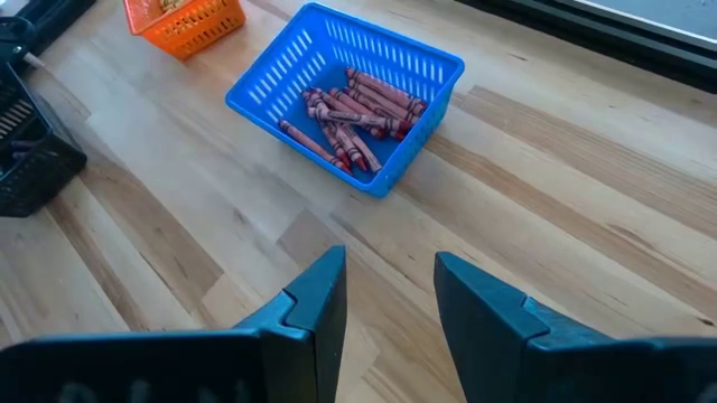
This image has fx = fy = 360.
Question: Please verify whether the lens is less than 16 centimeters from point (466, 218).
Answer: no

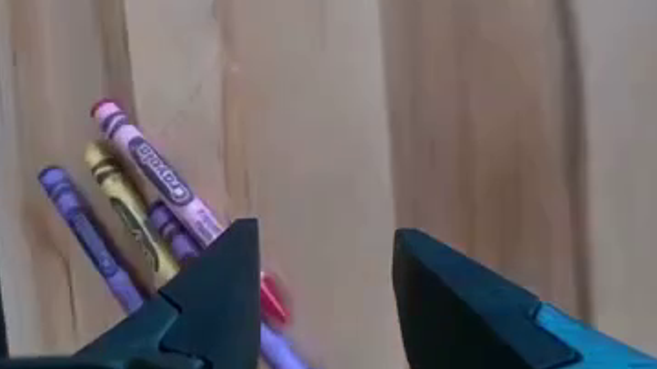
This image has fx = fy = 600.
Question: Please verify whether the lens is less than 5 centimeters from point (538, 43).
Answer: no

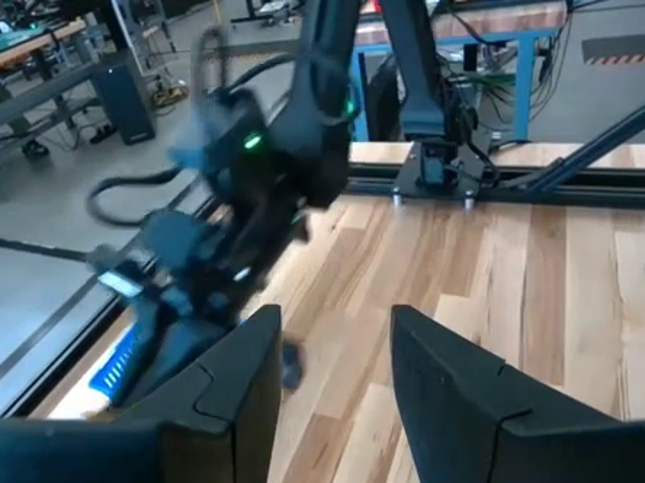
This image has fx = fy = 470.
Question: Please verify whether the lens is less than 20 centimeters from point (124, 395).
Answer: no

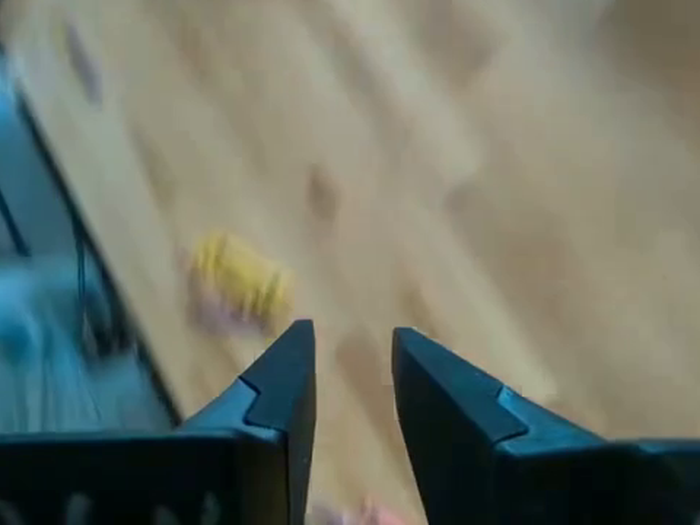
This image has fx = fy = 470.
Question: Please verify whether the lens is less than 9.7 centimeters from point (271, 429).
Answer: yes

